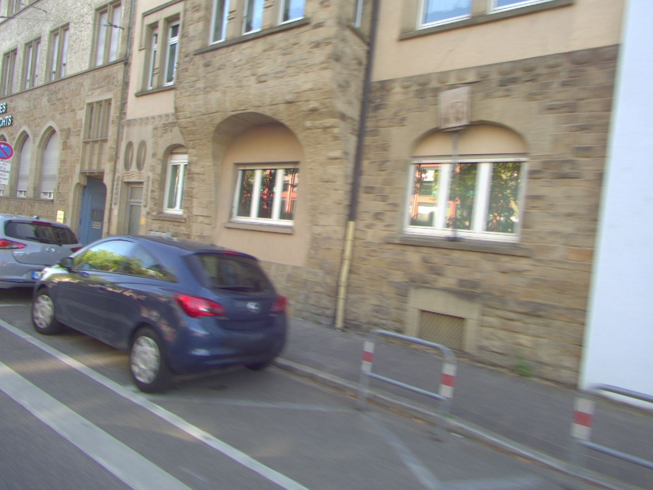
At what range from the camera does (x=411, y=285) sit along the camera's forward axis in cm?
707

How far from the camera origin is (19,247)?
6774 mm

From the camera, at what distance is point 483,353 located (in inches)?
249

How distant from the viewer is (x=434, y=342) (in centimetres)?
686

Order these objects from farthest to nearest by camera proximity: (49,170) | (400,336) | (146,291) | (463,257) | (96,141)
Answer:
(49,170) → (96,141) → (400,336) → (463,257) → (146,291)

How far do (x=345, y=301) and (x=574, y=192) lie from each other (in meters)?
4.09

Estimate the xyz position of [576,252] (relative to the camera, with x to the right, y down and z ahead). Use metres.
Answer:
(3.56, 0.10, 5.81)

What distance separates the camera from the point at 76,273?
491 cm

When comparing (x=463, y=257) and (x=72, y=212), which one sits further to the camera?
(x=72, y=212)

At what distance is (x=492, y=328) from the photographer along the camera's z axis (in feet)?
20.6

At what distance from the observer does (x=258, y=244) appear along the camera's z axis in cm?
898

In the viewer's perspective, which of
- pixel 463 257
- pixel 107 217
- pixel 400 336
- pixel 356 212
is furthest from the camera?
pixel 107 217

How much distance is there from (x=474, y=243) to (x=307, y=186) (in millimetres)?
3367

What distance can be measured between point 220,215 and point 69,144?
9250 millimetres

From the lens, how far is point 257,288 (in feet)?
14.7

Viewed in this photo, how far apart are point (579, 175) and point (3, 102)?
78.6ft

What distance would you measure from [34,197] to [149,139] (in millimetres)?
8384

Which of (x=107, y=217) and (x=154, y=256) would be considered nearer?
(x=154, y=256)

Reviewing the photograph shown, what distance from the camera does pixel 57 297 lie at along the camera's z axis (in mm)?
5046

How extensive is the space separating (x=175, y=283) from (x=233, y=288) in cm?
58

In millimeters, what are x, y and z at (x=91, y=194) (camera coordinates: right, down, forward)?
(-8854, -1838, 15019)

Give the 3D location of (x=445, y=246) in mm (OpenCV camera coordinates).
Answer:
(2000, 22, 6798)
